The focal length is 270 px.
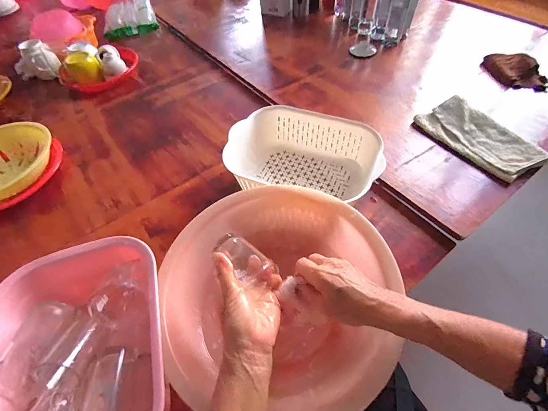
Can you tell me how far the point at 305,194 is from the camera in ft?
1.49

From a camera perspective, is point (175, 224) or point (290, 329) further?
point (175, 224)

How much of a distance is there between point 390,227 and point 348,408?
326 mm

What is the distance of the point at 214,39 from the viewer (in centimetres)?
102.9

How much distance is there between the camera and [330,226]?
46.8 centimetres

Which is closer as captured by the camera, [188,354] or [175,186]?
[188,354]

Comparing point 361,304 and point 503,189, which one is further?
point 503,189

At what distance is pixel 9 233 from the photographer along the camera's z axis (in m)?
0.59

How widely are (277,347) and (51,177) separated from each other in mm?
665

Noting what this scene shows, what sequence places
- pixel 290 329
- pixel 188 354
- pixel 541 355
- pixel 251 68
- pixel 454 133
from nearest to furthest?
pixel 541 355, pixel 188 354, pixel 290 329, pixel 454 133, pixel 251 68

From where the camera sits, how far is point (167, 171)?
0.66m

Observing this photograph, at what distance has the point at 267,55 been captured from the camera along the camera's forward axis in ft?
3.01

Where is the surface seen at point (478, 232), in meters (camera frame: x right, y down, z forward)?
(0.881, 0.116, 1.187)

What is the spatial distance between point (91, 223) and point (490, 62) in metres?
1.09

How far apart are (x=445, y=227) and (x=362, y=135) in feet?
0.77

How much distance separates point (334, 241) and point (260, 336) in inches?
8.96

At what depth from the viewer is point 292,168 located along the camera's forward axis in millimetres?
632

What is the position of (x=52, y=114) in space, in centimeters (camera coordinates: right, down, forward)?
(-66.3, -27.2, 82.4)

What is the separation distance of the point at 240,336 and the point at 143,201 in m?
0.44

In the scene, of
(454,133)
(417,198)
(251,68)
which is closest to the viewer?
(417,198)

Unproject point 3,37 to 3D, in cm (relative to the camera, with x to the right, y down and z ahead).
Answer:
(-134.2, -83.2, 136.3)

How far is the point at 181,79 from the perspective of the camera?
89.1 centimetres

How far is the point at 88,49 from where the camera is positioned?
37.34 inches
